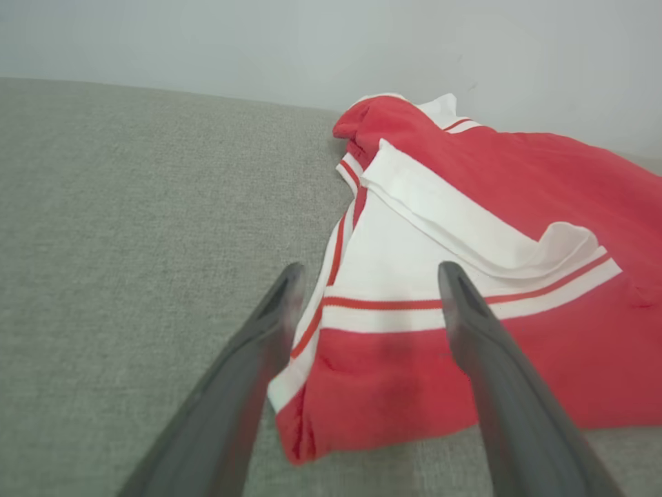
Which of these is closer to the viewer: the spot at pixel (616, 48) or the spot at pixel (451, 406)? Answer in a sentence.
Of the spot at pixel (616, 48) and the spot at pixel (451, 406), the camera is closer to the spot at pixel (451, 406).
Depth check: which is nearer the camera, the spot at pixel (321, 290) or the spot at pixel (440, 195)? Answer in a sentence.
Between the spot at pixel (321, 290) and the spot at pixel (440, 195), the one more in the foreground is the spot at pixel (321, 290).
Which is at less depth: the spot at pixel (296, 117) or the spot at pixel (342, 455)? Answer in a sentence.
In the depth comparison of the spot at pixel (296, 117) and the spot at pixel (342, 455), the closer one is the spot at pixel (342, 455).
What distance is the spot at pixel (274, 227) from the camera at? Answer in a sentence.
Looking through the camera, the spot at pixel (274, 227) is about 18.8 cm away.
How far is it from the spot at pixel (274, 227) over to the spot at pixel (616, 48)? Answer in a sentence.
The vector from the spot at pixel (274, 227) to the spot at pixel (616, 48) has a length of 58.0 cm.
